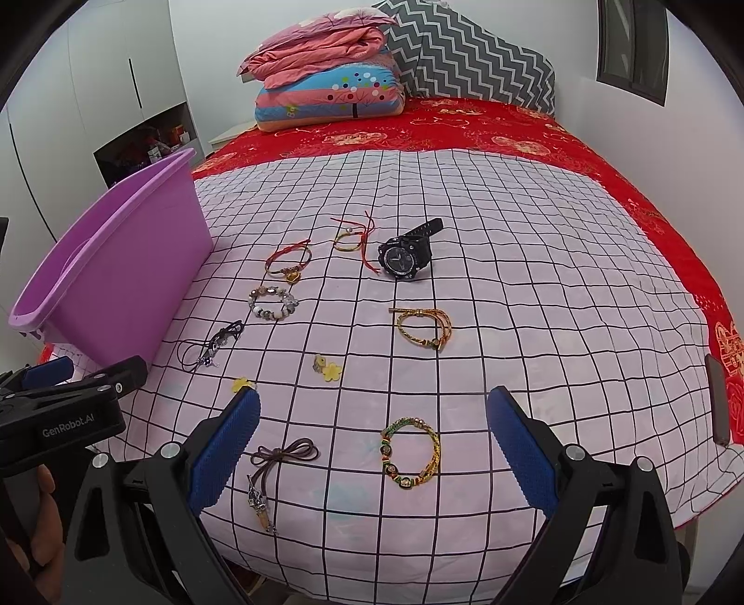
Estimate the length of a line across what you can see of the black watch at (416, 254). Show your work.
Actual size ≈ 4.8 cm
Opposite edges: (406, 233), (423, 267)
Size in pixels = √((423 - 406)² + (267 - 233)²) = 38 px
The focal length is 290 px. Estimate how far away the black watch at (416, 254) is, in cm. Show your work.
Distance from the camera = focal length × actual size / size in pixels = 290 × 4.8 / 38 = 36.6 cm
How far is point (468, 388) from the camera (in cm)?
26.3
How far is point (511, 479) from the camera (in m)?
0.202
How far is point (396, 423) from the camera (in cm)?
24.5
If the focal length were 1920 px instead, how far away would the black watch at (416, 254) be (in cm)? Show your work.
Distance from the camera = focal length × actual size / size in pixels = 1920 × 4.8 / 38 = 242.5 cm
